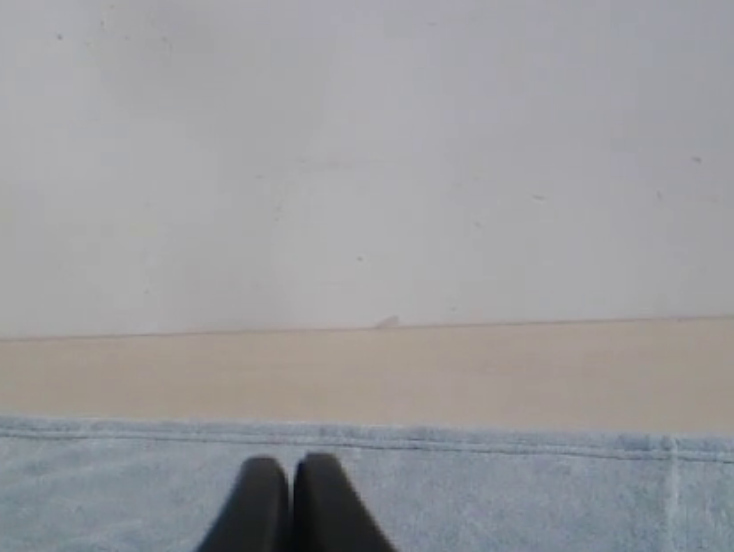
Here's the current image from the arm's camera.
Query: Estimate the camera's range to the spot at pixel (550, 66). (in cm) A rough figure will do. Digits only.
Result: 60
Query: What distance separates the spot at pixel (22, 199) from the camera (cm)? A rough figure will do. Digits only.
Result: 76
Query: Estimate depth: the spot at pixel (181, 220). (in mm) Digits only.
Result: 729
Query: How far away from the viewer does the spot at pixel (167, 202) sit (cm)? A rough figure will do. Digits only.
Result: 72
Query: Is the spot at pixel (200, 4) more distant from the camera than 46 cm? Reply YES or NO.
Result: YES
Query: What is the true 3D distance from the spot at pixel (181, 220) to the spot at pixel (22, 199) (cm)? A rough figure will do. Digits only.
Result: 15
